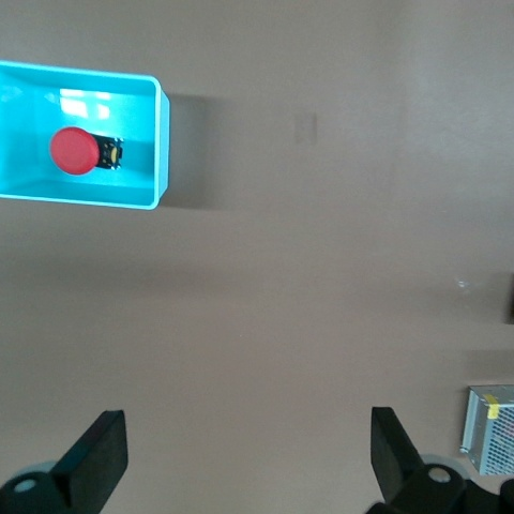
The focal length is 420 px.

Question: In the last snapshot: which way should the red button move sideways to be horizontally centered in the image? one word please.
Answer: Right

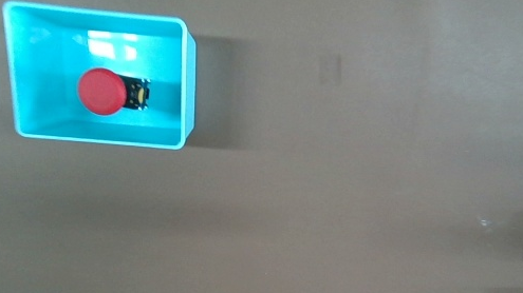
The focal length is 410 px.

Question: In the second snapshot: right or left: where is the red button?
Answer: Left

